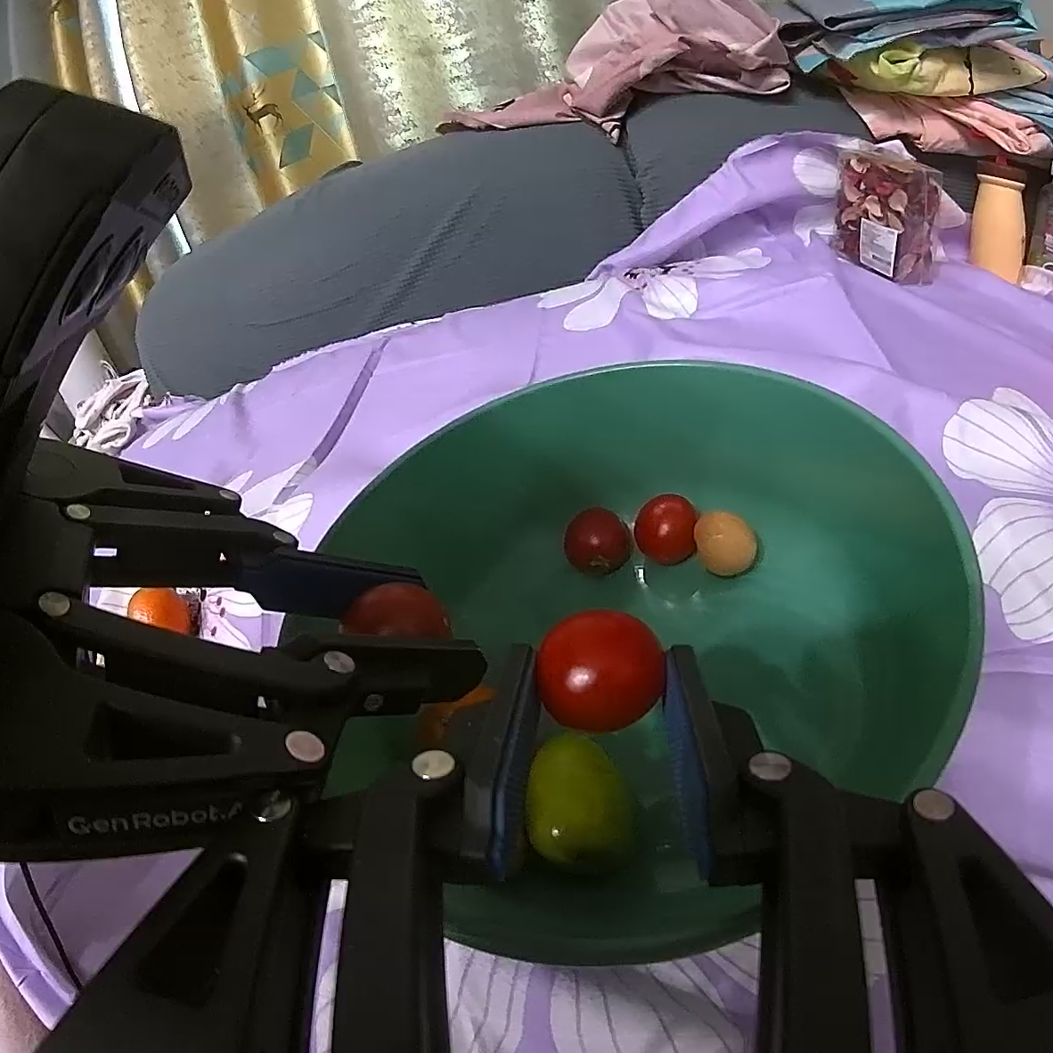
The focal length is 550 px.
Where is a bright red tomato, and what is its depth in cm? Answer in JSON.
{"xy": [600, 664], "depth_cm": 10.7}
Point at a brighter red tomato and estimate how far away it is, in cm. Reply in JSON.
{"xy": [397, 608], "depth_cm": 13.4}
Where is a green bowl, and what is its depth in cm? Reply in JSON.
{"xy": [848, 643], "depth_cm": 18.0}
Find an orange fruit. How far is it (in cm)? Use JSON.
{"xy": [159, 608], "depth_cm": 24.3}
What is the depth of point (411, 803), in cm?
6.7
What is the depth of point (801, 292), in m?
0.37
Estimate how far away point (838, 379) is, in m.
0.28
